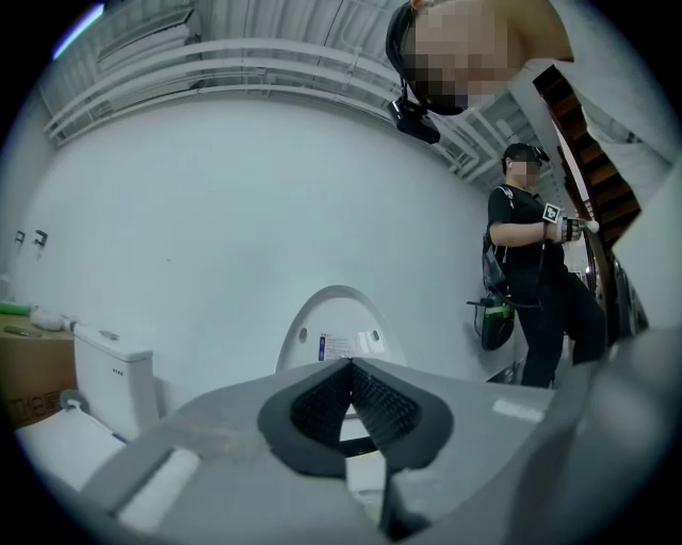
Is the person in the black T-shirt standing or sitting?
Standing
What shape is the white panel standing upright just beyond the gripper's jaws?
Rounded oval
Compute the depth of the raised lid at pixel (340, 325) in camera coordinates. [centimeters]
54.8 centimeters
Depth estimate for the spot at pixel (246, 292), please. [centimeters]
52.0 centimeters
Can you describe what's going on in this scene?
A gripper with dark textured fingers is in the foreground of a white-walled room with exposed pipes along the ceiling. Two people wearing head-mounted gear are nearby, one leaning in close at the top and the other in dark clothes on the right. A white toilet tank and a cardboard box can be seen on the left.
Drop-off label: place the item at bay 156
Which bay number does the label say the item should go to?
Bay 156
